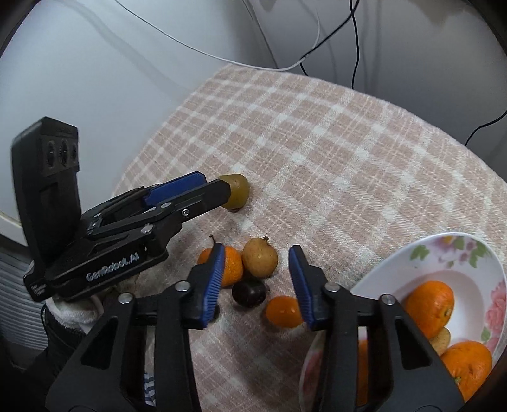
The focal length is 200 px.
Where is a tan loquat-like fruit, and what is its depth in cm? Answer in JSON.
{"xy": [260, 257], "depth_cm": 13.4}
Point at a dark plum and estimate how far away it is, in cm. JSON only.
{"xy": [249, 293], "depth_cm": 12.9}
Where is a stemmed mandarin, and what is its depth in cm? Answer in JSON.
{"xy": [230, 265], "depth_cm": 13.7}
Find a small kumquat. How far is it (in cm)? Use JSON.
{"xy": [283, 311], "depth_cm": 11.6}
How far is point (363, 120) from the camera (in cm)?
16.6
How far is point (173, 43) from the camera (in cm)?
23.5
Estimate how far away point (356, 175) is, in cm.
15.0
